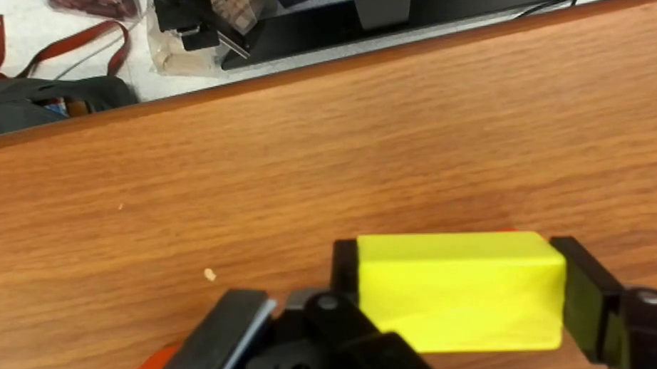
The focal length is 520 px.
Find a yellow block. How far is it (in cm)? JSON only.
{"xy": [460, 290], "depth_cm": 14.9}
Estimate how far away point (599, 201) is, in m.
0.210
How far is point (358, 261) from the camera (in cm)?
14.4
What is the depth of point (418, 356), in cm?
9.5
